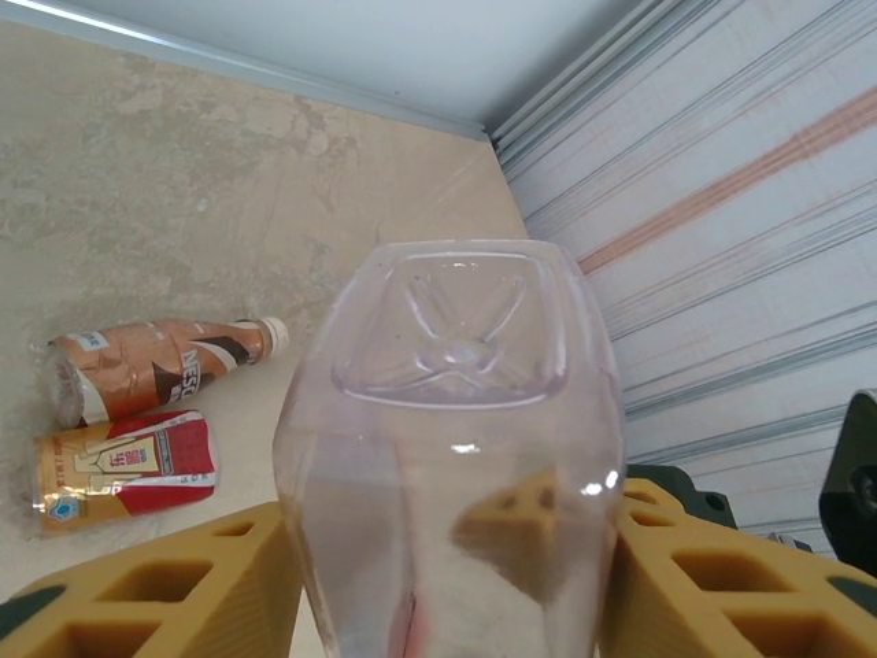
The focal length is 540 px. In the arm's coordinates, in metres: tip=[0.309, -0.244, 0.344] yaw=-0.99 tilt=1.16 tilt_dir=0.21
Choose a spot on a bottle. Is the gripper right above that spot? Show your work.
Bottle: pixel (124, 370)
Spot straight below the gripper: (437, 520)
Offset right in the image ≈ -0.027 m
Offset up in the image ≈ 0.127 m
Image right, in the arm's axes = (cos(yaw), sin(yaw)) = (cos(-0.99), sin(-0.99)) = (0.549, -0.836)
Image up, in the arm's axes = (-sin(yaw), cos(yaw)) = (0.836, 0.549)
Move = offset right * image right + offset up * image up = -0.027 * (0.549, -0.836) + 0.127 * (0.836, 0.549) = (0.091, 0.092) m
Goal = tip + move = (0.309, -0.244) + (0.091, 0.092) = (0.400, -0.152) m
Length of the move = sqrt(0.091^2 + 0.092^2) = 0.129 m
Lined up (within 0.02 m)? 0.129 >= 0.02, so no
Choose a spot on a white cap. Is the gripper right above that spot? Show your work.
White cap: pixel (276, 325)
Spot straight below the gripper: (437, 520)
Offset right in the image ≈ 0.069 m (as if seen from straight overhead; perspective puts the point's pixel left of the landing spot)
Offset up in the image ≈ 0.209 m
Image right, in the arm's axes = (cos(yaw), sin(yaw)) = (cos(-0.99), sin(-0.99)) = (0.549, -0.836)
Image up, in the arm's axes = (-sin(yaw), cos(yaw)) = (0.836, 0.549)
Move = offset right * image right + offset up * image up = 0.069 * (0.549, -0.836) + 0.209 * (0.836, 0.549) = (0.213, 0.057) m
Goal = tip + move = (0.309, -0.244) + (0.213, 0.057) = (0.522, -0.187) m
Length of the move = sqrt(0.213^2 + 0.057^2) = 0.220 m
Lined up (within 0.02 m)? 0.220 >= 0.02, so no
